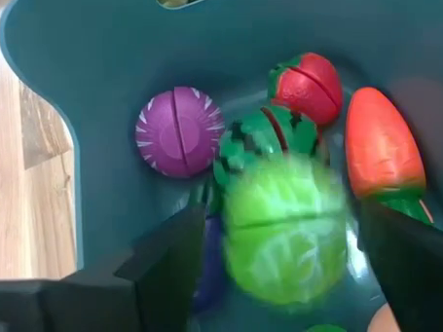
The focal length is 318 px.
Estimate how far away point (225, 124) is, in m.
0.216
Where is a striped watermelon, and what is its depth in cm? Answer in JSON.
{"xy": [267, 136], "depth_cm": 15.0}
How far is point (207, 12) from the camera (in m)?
0.164
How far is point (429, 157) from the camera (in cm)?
16.2
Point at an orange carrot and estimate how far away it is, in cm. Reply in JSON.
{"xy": [384, 148], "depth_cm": 16.1}
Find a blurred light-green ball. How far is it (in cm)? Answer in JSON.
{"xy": [287, 229], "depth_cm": 10.4}
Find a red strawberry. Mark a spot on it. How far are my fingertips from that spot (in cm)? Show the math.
Where the fingertips would meet: pixel (284, 213), depth ~ 10.9 cm
Red strawberry: pixel (309, 84), depth ~ 18.1 cm
Forward = object depth - fingertip depth = 18.1 - 10.9 = 7.2 cm
Right of the fingertips ~ 2.1 cm
Down from the fingertips ~ -6.1 cm
Total distance = sqrt(forward**2 + right**2 + down**2) = sqrt(7.2**2 + 2.1**2 + (-6.1)**2) = 9.7 cm
